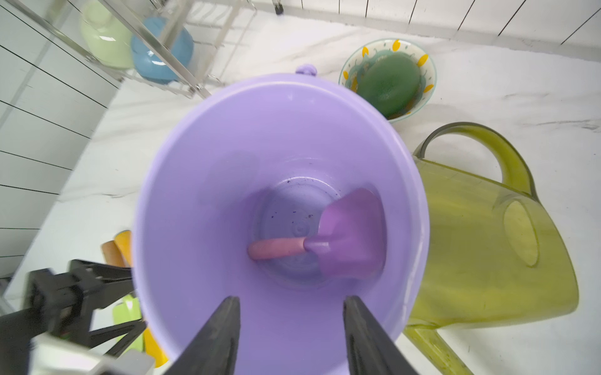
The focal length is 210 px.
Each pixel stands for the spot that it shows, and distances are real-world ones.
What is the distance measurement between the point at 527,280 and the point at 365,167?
7.08 inches

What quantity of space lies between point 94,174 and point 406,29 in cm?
64.8

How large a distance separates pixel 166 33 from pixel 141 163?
0.246 metres

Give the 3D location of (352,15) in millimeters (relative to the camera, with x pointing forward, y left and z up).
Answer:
(396, -112, 302)

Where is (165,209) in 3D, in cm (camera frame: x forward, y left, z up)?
(18.9, 11.5, -1.9)

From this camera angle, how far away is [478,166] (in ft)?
0.930

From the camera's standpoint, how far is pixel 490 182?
0.215 m

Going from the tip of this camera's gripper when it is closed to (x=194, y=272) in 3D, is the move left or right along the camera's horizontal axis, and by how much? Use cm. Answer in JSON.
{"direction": "left", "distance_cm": 9.4}

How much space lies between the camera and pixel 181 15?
0.262 meters

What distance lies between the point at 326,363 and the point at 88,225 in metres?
0.492

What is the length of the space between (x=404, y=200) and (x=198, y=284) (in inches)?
7.32

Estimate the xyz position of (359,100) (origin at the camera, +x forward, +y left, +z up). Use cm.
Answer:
(14.5, -4.6, 5.6)

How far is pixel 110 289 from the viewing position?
201mm

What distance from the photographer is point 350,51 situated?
0.367 metres

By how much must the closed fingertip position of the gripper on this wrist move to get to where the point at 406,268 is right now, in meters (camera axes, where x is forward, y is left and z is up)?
(0.024, -0.064, 0.008)

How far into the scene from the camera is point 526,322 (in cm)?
19.5

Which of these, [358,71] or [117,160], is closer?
[358,71]

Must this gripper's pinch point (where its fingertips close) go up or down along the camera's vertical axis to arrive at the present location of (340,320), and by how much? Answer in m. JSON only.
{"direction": "down", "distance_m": 0.048}

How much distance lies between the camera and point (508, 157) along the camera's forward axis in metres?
0.237

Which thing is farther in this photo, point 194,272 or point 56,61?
point 56,61

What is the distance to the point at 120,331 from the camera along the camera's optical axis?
0.213m

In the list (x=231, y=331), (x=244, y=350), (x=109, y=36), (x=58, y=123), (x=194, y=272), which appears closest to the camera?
(x=231, y=331)

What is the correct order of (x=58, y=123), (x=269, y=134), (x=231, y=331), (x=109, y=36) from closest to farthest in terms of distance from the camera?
(x=231, y=331) → (x=269, y=134) → (x=109, y=36) → (x=58, y=123)

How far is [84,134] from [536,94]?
0.862 metres

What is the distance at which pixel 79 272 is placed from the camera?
7.72 inches

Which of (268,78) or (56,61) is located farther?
(56,61)

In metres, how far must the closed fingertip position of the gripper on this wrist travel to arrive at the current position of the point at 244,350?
0.091
